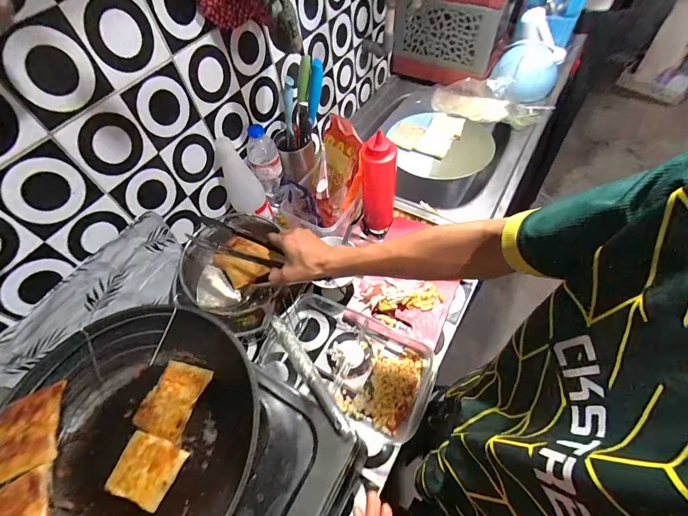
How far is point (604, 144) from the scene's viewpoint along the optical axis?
200.5cm

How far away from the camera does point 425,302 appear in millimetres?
656

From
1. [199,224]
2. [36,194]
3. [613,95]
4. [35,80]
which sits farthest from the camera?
[613,95]

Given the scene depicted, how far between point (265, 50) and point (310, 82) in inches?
3.90

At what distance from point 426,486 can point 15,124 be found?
65.3cm

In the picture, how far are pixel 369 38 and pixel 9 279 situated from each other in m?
0.946

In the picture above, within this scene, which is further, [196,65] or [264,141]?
[264,141]

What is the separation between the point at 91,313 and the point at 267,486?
0.384 m

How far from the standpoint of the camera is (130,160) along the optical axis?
494 mm

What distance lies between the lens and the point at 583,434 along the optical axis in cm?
26.7

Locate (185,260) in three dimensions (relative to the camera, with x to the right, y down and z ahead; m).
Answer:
(-0.309, 0.004, 0.646)

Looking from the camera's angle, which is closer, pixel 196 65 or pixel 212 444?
pixel 212 444

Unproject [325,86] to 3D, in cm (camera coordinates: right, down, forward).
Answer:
(-4.5, -42.4, 82.3)

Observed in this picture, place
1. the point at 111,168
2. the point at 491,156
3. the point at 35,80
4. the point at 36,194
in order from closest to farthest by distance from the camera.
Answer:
1. the point at 35,80
2. the point at 36,194
3. the point at 111,168
4. the point at 491,156

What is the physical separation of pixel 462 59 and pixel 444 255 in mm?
852

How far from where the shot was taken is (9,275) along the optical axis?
42.4 centimetres

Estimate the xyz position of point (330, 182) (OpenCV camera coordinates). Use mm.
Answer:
(-30, -169, 743)

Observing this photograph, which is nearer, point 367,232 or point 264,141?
point 264,141

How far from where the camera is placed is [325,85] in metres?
0.821

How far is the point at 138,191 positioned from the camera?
52.2 cm

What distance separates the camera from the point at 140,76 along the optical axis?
1.491 ft

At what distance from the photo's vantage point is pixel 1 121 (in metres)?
0.360

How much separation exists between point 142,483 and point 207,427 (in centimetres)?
8.5
